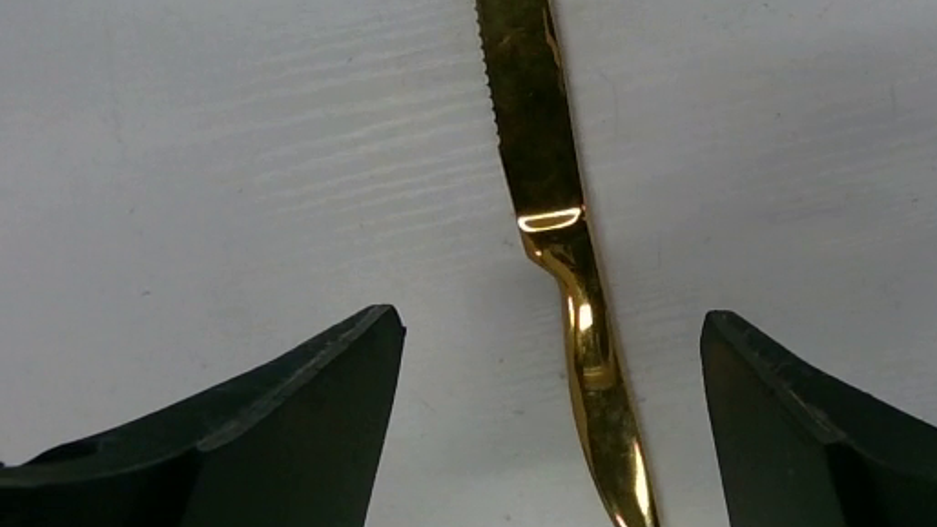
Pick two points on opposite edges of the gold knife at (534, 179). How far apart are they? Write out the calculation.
True span: about 1.8 cm
Edges: (508, 185), (578, 171)
Span in the image = sqrt((578 - 508)^2 + (185 - 171)^2) = 71 px
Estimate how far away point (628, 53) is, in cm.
17.1
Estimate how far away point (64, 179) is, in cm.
19.0
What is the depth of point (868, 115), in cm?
17.2
